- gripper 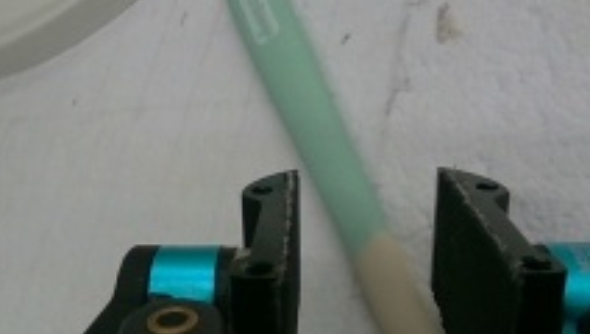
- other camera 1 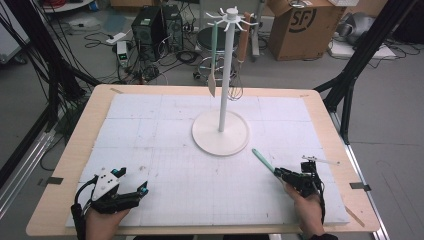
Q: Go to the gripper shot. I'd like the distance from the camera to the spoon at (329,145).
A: 13.6 cm
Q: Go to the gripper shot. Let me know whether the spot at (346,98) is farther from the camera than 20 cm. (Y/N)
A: N
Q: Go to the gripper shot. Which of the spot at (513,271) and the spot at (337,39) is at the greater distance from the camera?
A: The spot at (337,39)
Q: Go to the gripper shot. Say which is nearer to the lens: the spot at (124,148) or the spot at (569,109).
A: The spot at (569,109)
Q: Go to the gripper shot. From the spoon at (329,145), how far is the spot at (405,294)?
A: 3.8 cm
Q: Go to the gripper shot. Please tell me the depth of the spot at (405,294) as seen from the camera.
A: 11.5 cm
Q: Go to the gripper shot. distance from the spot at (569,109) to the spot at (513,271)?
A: 5.9 cm
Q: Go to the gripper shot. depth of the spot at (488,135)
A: 12.3 cm
